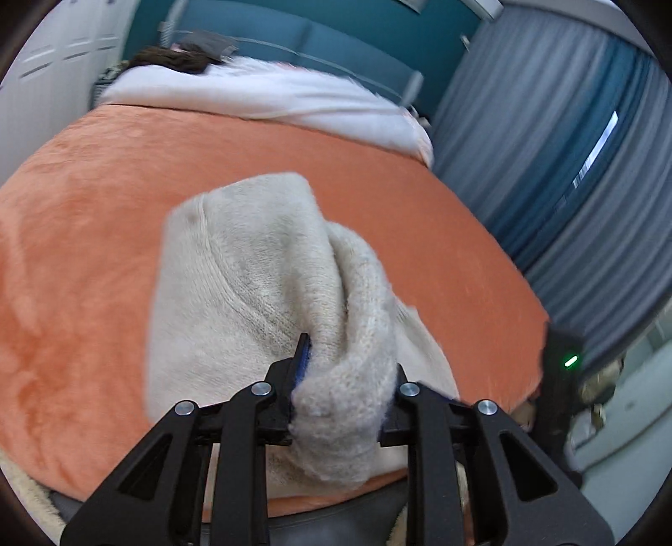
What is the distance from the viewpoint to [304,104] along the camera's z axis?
2.923ft

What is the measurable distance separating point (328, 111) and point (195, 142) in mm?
656

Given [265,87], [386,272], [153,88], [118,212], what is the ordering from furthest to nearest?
[265,87] → [153,88] → [386,272] → [118,212]

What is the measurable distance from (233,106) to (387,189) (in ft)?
2.10

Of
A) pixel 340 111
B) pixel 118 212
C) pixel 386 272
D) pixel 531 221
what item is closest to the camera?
pixel 118 212

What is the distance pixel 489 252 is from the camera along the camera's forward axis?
2.999 ft

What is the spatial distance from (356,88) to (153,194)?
1.30m

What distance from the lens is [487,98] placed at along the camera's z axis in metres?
1.39

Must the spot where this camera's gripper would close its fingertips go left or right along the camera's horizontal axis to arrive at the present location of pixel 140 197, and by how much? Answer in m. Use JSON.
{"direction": "left", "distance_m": 0.338}

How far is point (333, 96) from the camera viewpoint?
1000mm

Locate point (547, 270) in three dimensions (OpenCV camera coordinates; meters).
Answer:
(1.208, -0.012, 1.104)

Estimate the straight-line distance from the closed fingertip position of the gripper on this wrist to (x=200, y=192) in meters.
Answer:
0.42

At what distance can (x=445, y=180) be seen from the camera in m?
1.84

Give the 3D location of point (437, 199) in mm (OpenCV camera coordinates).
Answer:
(454, -323, 1055)

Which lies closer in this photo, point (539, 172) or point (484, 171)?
point (539, 172)

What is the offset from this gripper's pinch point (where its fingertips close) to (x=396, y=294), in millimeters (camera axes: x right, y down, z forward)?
(108, 5, 319)

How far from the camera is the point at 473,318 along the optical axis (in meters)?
0.51

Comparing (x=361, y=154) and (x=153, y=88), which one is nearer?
(x=153, y=88)

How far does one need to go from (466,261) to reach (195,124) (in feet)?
3.08

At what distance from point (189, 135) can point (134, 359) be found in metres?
0.62

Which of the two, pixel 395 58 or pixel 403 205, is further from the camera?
pixel 395 58

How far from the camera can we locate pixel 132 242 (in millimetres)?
280

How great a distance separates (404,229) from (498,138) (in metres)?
1.45

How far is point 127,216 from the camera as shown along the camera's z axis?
0.991 feet

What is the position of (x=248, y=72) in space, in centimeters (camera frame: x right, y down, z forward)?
(-39.6, -90.8, 86.2)

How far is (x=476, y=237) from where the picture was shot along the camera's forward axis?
3.095 ft

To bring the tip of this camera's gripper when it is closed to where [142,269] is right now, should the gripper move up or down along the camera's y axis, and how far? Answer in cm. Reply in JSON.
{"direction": "up", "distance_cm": 3.9}
